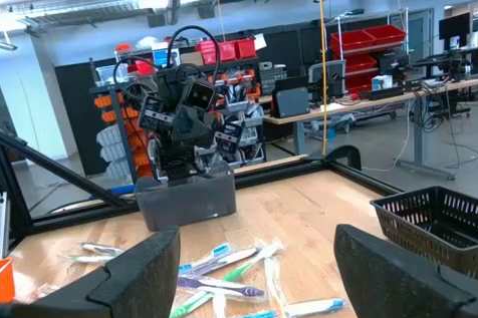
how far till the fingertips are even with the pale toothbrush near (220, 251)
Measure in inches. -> 12.6 inches
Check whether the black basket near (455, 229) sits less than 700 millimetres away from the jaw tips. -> Yes
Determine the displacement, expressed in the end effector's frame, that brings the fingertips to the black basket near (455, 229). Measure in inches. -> Right: 11.8 inches; down: 6.1 inches; forward: 11.3 inches
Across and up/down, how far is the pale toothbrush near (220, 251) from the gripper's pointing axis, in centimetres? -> Left: 1.9 centimetres; down: 21.1 centimetres
